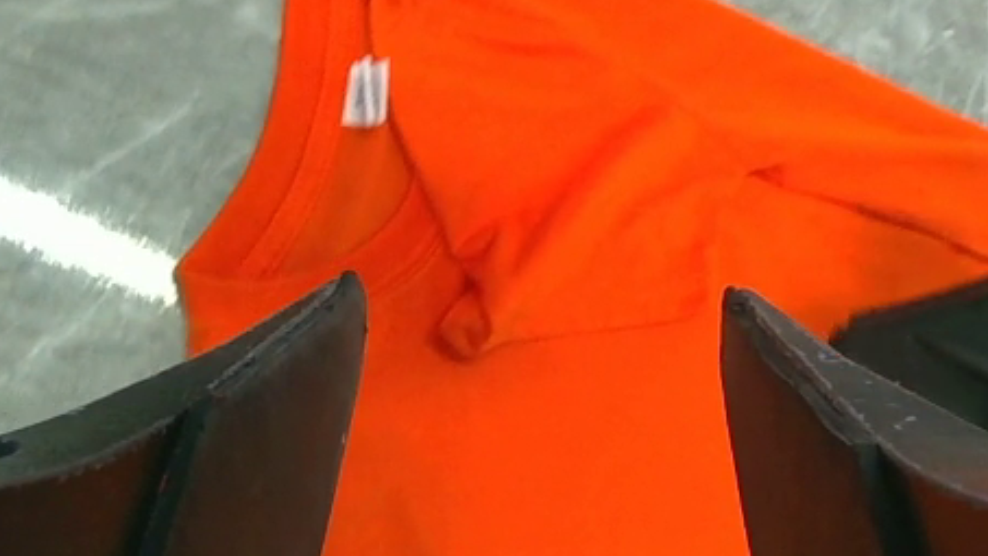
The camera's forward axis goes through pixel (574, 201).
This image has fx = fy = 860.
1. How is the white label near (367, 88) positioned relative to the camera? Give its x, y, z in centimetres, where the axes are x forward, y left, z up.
(33.5, 8.1, 4.4)
